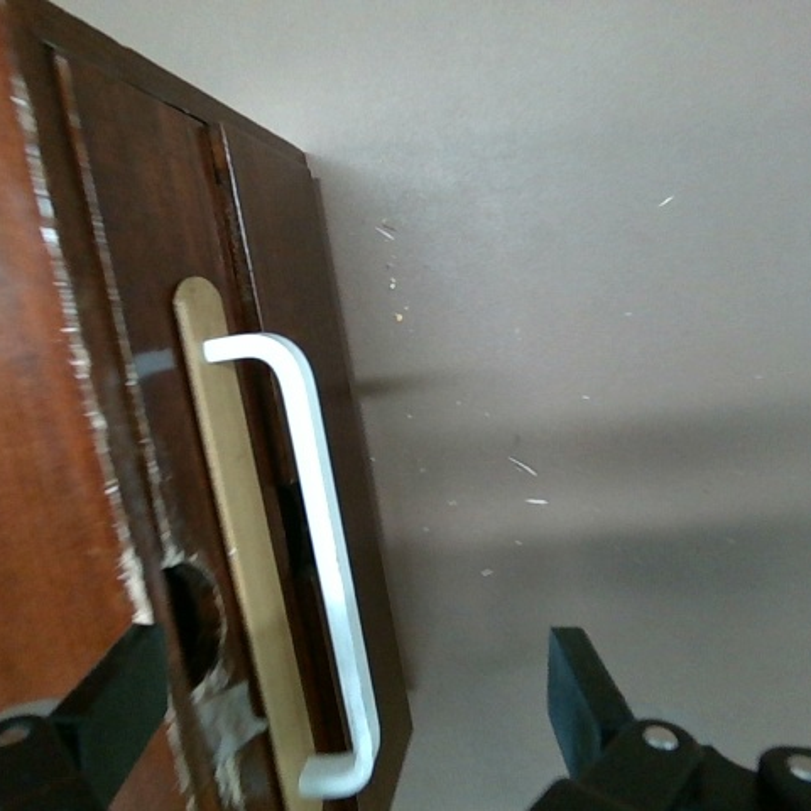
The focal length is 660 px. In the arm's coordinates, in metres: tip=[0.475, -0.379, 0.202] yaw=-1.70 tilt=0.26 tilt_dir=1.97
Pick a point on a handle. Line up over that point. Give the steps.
Handle: at (332, 776)
Spot straight below the gripper: (443, 446)
Error right in the image ≈ -0.017 m
Error up in the image ≈ -0.075 m
Image right, in the arm's axes = (cos(yaw), sin(yaw)) = (cos(-1.70), sin(-1.70)) = (-0.129, -0.992)
Image up, in the arm's axes = (-sin(yaw), cos(yaw)) = (0.992, -0.129)
Move = error right × image right + error up × image up = -0.017 × (-0.129, -0.992) + (-0.075) × (0.992, -0.129) = (-0.072, 0.027) m
New position = tip + move = (0.475, -0.379) + (-0.072, 0.027) = (0.403, -0.352) m
Distance to move = √((-0.072)² + 0.027²) = 0.077 m
Lined up before the move (within 0.02 m)? 0.077 ≥ 0.02, so no
